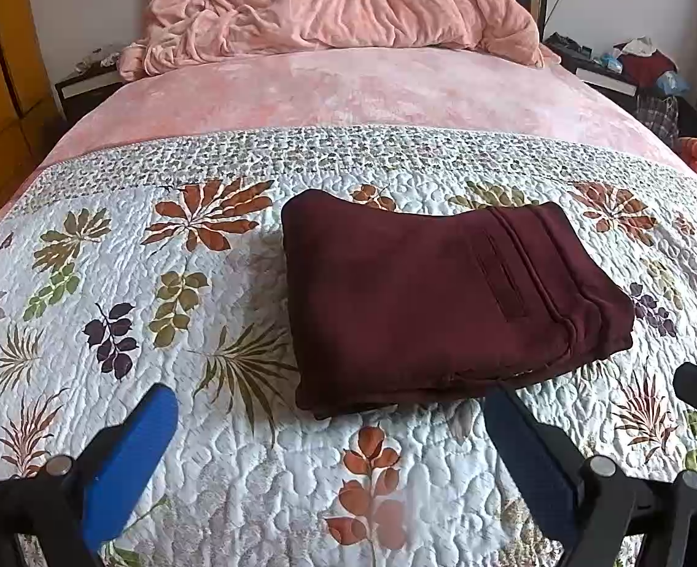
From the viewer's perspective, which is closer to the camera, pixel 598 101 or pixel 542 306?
pixel 542 306

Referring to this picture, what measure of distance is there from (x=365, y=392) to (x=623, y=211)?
0.518m

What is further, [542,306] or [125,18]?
[125,18]

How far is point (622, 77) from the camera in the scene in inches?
53.95

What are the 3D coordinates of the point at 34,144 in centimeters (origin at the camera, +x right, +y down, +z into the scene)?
(-172.7, -77.7, 143.6)

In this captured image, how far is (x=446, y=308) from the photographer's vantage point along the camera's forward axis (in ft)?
0.888

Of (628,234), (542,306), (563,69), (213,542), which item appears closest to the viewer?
(213,542)

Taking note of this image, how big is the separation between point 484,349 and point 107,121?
0.953 meters

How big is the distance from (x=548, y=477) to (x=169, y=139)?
0.708m

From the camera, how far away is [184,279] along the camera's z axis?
0.370 meters

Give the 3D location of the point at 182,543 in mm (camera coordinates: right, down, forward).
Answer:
(-115, 185, 201)

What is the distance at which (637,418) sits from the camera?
0.264 m

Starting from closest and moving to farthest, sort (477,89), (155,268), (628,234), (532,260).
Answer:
(532,260) < (155,268) < (628,234) < (477,89)

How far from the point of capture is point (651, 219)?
45.2cm

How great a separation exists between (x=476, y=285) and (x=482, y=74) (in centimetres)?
93.6

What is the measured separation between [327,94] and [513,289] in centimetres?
63.9

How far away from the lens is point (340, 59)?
95.7cm

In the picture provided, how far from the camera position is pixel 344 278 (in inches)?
11.30

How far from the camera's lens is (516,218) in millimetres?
353

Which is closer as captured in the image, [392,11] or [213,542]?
[213,542]

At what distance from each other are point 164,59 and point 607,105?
4.728ft

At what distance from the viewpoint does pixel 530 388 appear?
297 millimetres

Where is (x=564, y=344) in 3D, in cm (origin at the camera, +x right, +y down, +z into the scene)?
(16.0, 4.5, 24.4)
